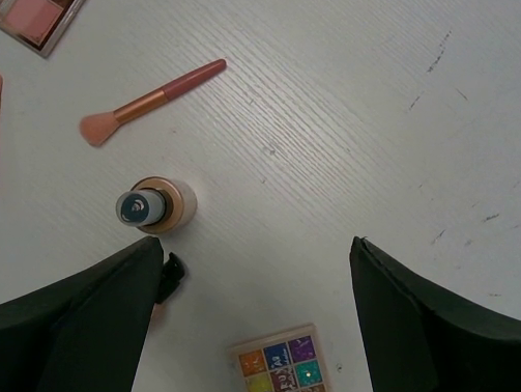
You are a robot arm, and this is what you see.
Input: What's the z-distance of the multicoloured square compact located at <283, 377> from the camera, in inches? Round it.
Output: about 12in
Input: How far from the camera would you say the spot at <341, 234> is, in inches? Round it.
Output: about 12in
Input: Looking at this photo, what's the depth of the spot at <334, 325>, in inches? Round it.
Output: about 12in
